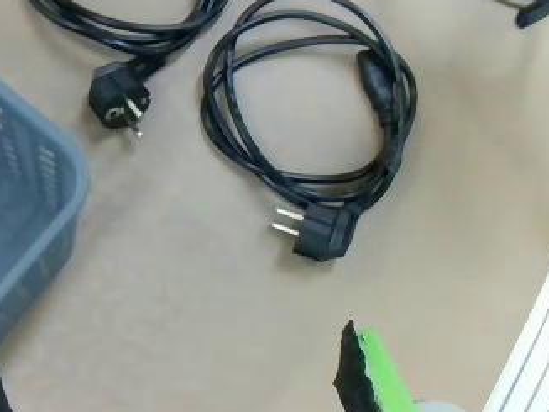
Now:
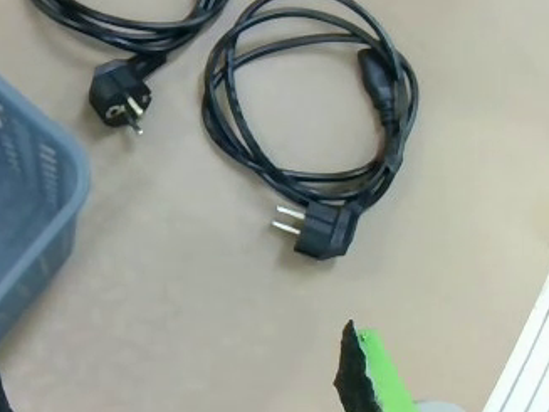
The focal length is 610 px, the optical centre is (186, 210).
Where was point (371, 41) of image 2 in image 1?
[370, 43]
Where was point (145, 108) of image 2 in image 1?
[144, 110]
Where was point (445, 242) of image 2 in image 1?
[444, 244]
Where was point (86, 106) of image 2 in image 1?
[85, 108]
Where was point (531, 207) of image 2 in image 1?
[530, 208]
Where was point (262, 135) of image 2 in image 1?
[261, 137]
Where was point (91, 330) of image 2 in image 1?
[91, 331]
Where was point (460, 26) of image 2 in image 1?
[459, 27]
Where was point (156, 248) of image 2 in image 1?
[156, 249]
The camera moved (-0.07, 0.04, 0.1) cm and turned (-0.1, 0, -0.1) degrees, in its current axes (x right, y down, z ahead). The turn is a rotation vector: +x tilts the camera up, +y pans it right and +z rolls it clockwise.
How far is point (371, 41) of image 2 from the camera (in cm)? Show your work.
Same point in image 1: (370, 43)
Lens distortion: too large to triangulate
Depth by eye ≈ 43.7 cm
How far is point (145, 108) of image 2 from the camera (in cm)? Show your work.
Same point in image 1: (144, 110)
Lens distortion: small
With the camera's turn undone = (144, 110) rotated by (0.1, 0, 0.1) degrees = (144, 109)
Disparity in x = 144 − 145 = -1 px, too small to triangulate
Depth by eye ≈ 39.4 cm
